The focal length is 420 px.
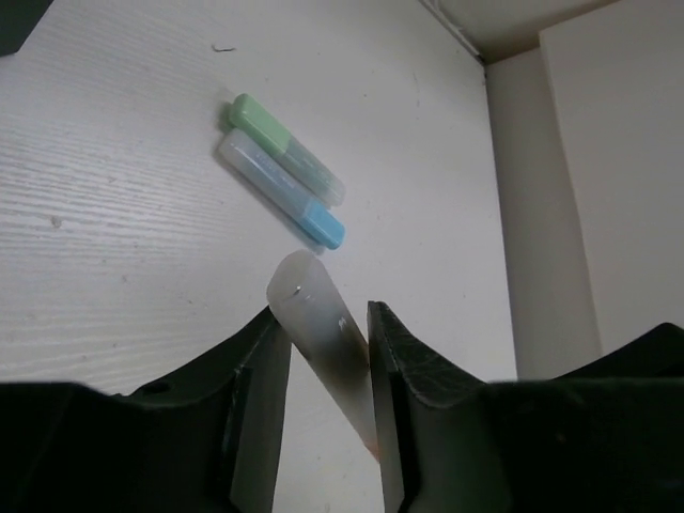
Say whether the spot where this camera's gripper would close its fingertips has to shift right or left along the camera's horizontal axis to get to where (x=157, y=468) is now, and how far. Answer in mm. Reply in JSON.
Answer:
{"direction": "left", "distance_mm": 17}

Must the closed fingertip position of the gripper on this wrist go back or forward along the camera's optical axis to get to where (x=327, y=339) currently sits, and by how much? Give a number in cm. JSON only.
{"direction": "back", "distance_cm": 2.9}

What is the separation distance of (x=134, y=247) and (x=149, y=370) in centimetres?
6.6

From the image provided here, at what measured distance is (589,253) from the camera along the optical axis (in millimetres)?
673

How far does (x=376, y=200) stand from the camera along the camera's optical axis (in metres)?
0.412

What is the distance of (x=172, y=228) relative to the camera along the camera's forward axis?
9.50 inches

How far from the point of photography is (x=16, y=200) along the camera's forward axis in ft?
0.607

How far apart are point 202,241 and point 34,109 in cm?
10.3

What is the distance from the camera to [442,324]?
0.492 meters

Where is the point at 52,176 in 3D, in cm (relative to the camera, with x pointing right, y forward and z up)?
(-13.9, 19.7, 4.1)

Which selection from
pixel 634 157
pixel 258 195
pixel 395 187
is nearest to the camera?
pixel 258 195

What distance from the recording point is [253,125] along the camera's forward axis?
0.901 feet

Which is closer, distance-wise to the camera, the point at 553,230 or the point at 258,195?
the point at 258,195

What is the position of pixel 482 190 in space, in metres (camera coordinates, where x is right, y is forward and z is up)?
(0.213, 0.647, 0.111)

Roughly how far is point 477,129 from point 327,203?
422 mm

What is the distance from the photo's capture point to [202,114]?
26.5 cm

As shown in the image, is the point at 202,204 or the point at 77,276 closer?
the point at 77,276

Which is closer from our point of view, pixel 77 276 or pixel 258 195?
pixel 77 276

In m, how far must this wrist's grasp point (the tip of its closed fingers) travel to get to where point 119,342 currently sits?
0.129

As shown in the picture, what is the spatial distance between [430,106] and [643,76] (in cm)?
36.2

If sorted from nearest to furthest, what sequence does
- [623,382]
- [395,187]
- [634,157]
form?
[623,382] → [395,187] → [634,157]

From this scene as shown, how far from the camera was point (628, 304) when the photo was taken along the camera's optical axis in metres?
0.642

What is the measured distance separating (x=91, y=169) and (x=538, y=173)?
70.4 cm

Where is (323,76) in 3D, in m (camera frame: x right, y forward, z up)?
(-0.019, 0.368, 0.164)

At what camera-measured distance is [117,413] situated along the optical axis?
1.62 inches

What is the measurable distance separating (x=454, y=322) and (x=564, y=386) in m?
0.504

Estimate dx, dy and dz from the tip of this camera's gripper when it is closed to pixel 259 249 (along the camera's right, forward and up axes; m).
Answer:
(-0.054, 0.141, 0.025)
